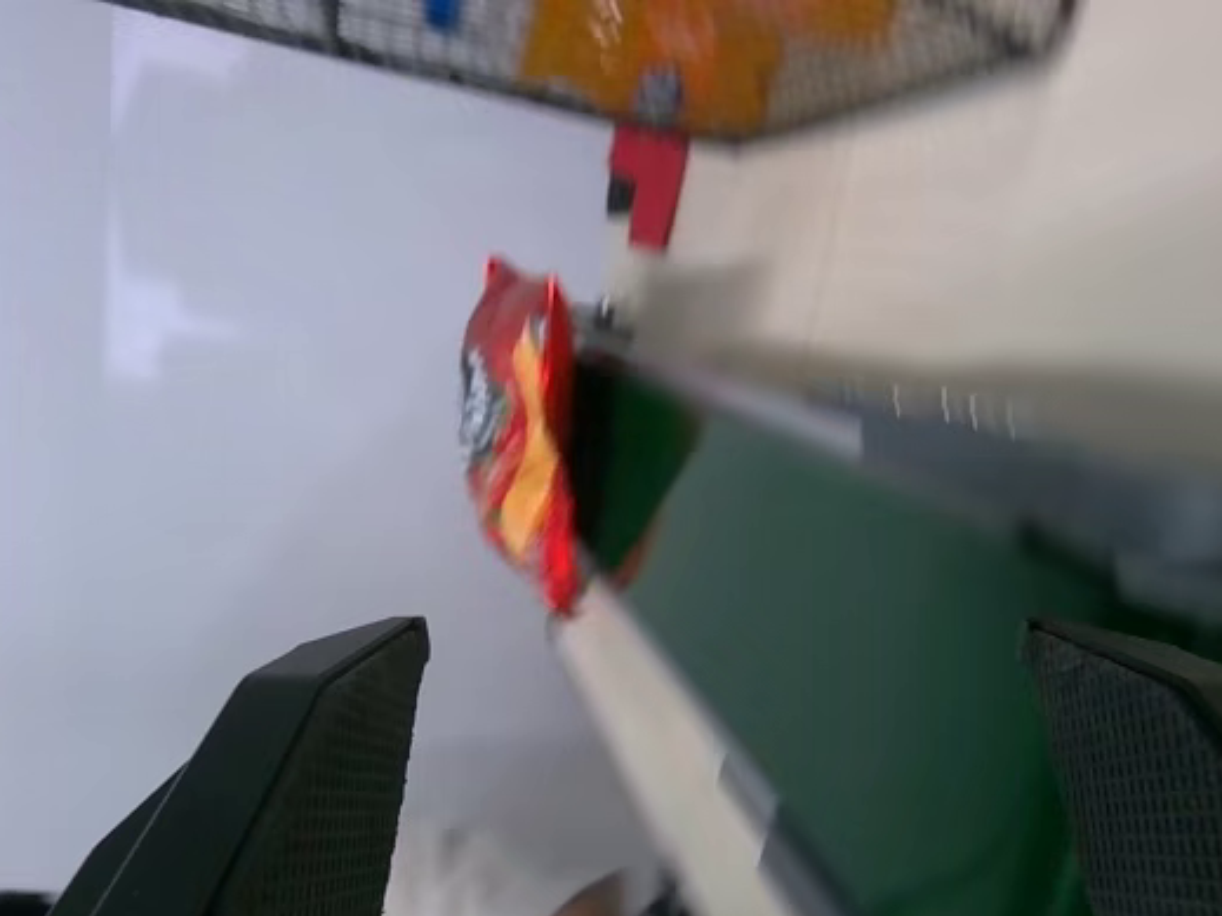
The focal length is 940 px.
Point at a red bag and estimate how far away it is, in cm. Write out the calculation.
Position in the image: (521, 340)
Edge pixels: (514, 269), (520, 568)
Span in pixels = √((520 − 514)² + (568 − 269)²) = 299 px
Actual span ≈ 14.0 cm
Depth = focal length × actual span / span in pixels = 940 × 14.0 / 299 = 44.0 cm
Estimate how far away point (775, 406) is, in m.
0.236
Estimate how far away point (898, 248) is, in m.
0.320
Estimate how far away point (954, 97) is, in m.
0.294
